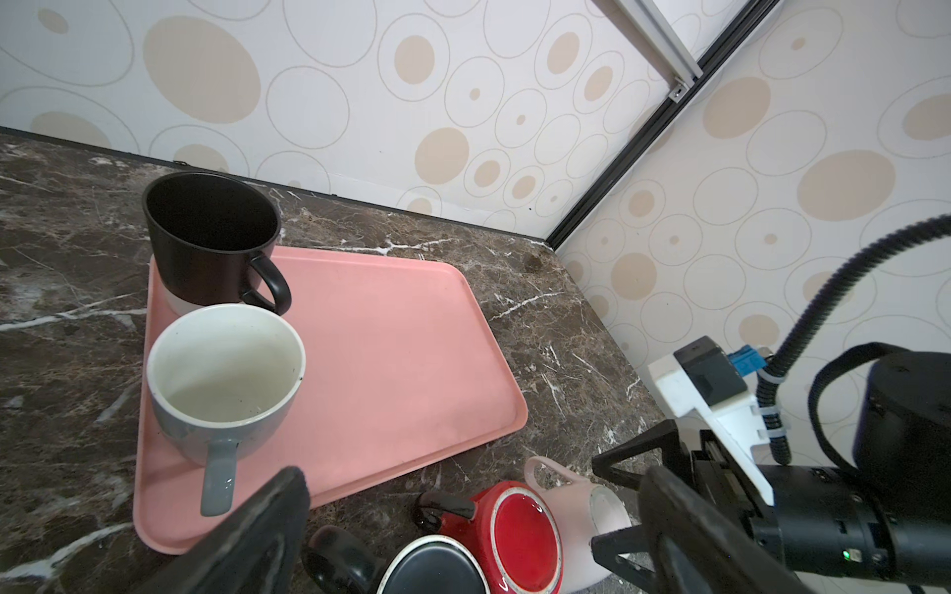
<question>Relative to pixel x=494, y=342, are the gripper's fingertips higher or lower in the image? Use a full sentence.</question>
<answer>In the image, the gripper's fingertips appear lower than pixel x=494, y=342.</answer>
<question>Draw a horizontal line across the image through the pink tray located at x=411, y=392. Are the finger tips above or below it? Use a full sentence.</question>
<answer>The finger tips appear below the pink tray located at x=411, y=392 in the image.</answer>
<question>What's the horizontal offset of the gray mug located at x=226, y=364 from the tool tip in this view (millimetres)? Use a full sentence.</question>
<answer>Lining my fingers up with the gray mug located at x=226, y=364 takes a sideways move of 188 mm to the left.</answer>
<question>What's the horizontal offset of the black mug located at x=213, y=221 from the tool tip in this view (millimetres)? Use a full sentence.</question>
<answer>Lining my fingers up with the black mug located at x=213, y=221 takes a sideways move of 234 mm to the left.</answer>
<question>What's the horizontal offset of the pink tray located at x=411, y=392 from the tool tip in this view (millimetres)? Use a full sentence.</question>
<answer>Lining my fingers up with the pink tray located at x=411, y=392 takes a sideways move of 69 mm to the left.</answer>
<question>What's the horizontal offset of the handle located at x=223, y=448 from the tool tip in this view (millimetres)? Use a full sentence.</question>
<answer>Lining my fingers up with the handle located at x=223, y=448 takes a sideways move of 141 mm to the left.</answer>
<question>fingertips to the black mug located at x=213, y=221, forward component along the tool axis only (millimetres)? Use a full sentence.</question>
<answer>For the fingertips to be even with the black mug located at x=213, y=221, the arm must advance 236 mm.</answer>
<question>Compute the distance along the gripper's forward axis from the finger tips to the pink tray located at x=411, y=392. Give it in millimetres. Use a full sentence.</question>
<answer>Counting only the direction the gripper points, the pink tray located at x=411, y=392 is ahead of the jaw tips by 231 mm.</answer>
